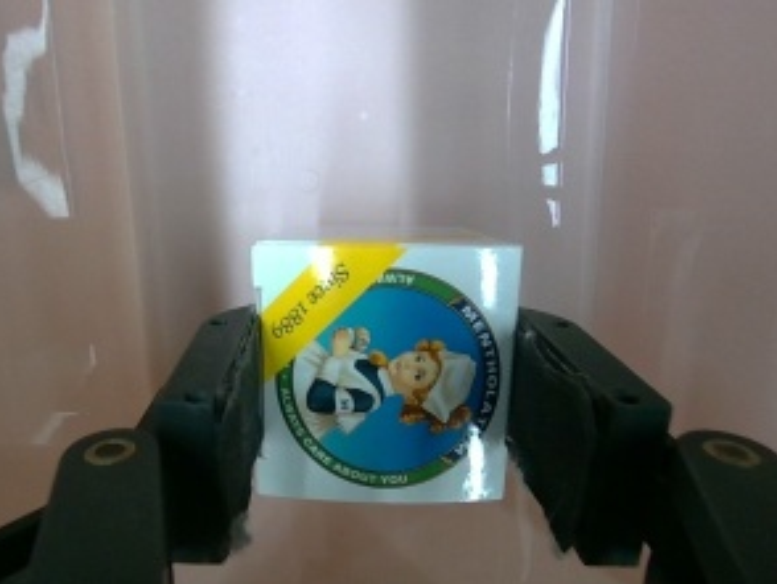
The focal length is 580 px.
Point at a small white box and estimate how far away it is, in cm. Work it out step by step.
Pixel: (389, 313)
Endpoints: (387, 241), (387, 500)
Size in the image = 500 − 241 = 259 px
True size ≈ 3.9 cm
Depth = focal length × true size / size in the image = 580 × 3.9 / 259 = 8.7 cm
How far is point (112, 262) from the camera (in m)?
0.183
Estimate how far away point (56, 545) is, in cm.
5.1
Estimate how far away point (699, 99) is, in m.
0.169
